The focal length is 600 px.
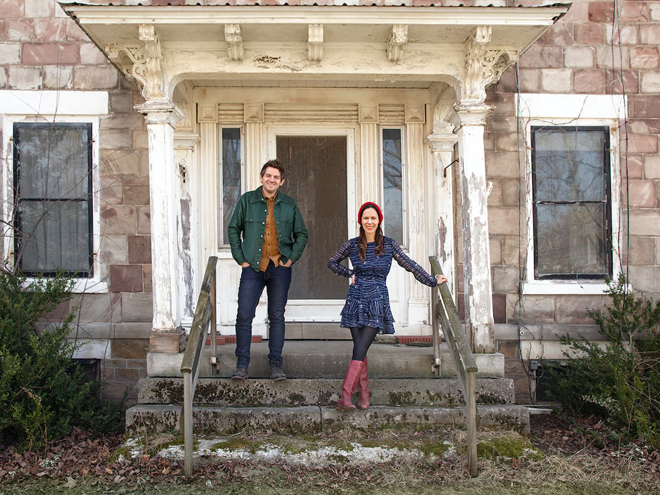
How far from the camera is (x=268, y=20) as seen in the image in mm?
4831

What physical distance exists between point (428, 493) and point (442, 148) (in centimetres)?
369

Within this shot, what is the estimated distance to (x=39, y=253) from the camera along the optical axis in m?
6.44

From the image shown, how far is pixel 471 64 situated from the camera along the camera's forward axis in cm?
526

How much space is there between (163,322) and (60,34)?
3.47 meters

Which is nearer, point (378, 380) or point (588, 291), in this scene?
point (378, 380)

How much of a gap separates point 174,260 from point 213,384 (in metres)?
1.15

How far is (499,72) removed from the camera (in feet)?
17.8

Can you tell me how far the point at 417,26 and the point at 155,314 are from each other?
10.9 ft

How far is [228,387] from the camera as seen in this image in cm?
496

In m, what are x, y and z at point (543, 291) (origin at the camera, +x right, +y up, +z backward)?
(2.31, -0.48, -6.49)

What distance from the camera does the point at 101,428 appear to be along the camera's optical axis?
5469 mm

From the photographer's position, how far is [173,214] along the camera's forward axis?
5.28m

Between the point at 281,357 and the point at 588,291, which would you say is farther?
the point at 588,291

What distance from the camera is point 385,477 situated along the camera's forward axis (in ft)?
13.8

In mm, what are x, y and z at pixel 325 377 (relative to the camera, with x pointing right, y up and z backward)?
(-36, -1124, -5169)

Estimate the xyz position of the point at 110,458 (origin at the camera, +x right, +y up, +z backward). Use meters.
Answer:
(-1.61, -1.55, -4.39)

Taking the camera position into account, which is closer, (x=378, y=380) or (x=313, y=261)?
(x=378, y=380)

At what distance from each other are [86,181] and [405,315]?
12.4 feet

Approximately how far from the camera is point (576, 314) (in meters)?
6.50

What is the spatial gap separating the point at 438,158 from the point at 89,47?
3931mm
